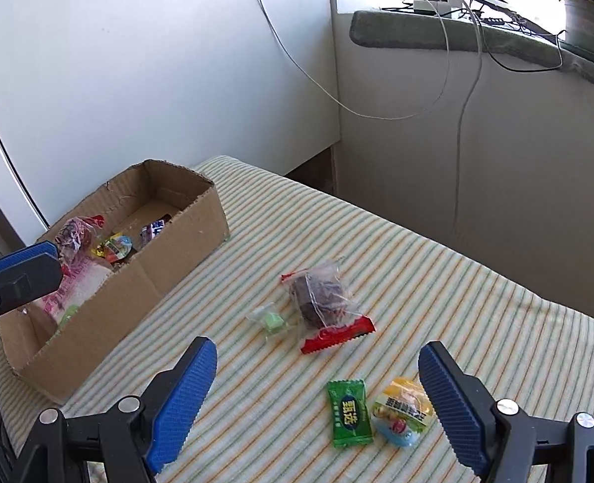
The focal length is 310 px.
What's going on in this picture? A gripper with blue pads is held over a striped cloth surface with several small wrapped packets on it, beside an open cardboard box holding more of them.
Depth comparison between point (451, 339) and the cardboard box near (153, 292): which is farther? the cardboard box near (153, 292)
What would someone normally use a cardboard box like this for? It is normally used for storing or carrying things.
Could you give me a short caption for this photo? Wrapped treats on a striped cloth, within a gripper's reach.
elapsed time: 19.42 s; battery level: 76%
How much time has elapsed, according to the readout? 19.42 s
